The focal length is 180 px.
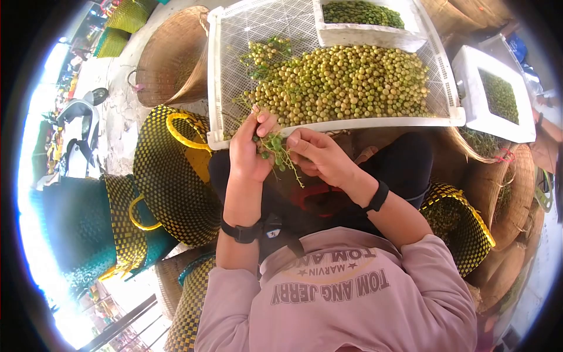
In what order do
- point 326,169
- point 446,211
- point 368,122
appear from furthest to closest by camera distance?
1. point 446,211
2. point 368,122
3. point 326,169

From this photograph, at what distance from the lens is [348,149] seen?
0.881 metres

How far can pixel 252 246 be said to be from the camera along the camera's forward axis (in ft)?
1.067

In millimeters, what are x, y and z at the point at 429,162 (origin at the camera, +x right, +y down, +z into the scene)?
(398, -62, 428)

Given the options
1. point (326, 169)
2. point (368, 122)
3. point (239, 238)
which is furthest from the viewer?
point (368, 122)

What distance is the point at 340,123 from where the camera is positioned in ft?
1.461

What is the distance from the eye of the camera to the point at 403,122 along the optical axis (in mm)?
413

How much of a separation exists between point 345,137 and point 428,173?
19.12 inches

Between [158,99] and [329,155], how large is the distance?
42.83 inches

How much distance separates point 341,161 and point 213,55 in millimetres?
589

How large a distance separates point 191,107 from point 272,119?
1.152 m

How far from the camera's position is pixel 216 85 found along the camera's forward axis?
19.51 inches

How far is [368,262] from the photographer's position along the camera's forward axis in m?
0.228

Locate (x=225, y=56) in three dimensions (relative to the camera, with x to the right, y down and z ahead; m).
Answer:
(-0.252, -0.452, 0.489)

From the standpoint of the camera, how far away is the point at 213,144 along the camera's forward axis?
1.598 ft

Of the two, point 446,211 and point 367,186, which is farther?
point 446,211

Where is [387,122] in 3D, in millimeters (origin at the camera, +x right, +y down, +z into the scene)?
(245, -163, 422)

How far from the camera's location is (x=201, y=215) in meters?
0.953

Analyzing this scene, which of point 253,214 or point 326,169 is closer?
point 326,169

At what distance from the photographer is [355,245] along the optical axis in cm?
33.9

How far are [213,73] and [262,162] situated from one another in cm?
45.2

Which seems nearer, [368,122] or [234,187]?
[234,187]

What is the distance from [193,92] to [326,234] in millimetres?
859
